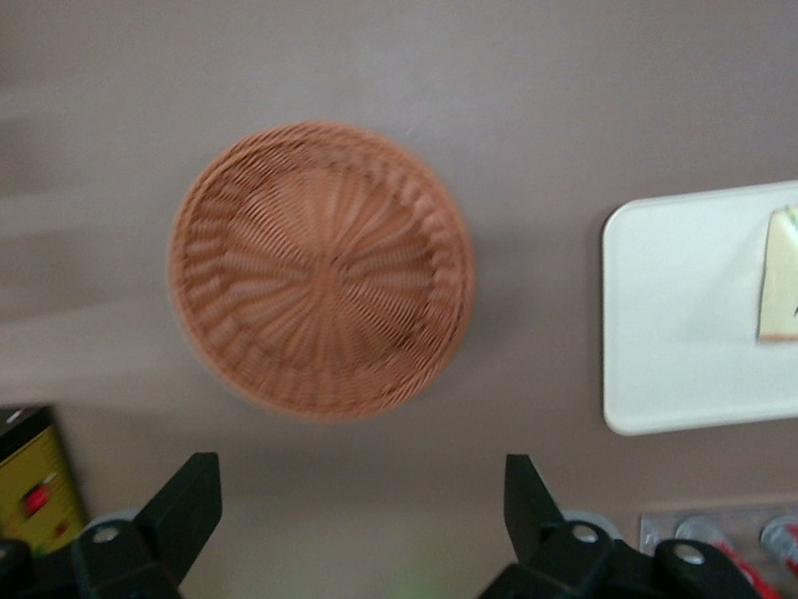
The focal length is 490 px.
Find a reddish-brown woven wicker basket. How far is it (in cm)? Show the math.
Pixel: (322, 258)
Endpoints: (170, 270), (474, 270)
Size in pixels = 474 - 170 = 304 px
Actual size ≈ 29.0 cm
Distance = focal length · actual size / size in pixels = 490 · 29.0 / 304 = 46.7 cm
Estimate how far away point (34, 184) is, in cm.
49.2
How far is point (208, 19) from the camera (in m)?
0.448
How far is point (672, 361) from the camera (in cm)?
54.1
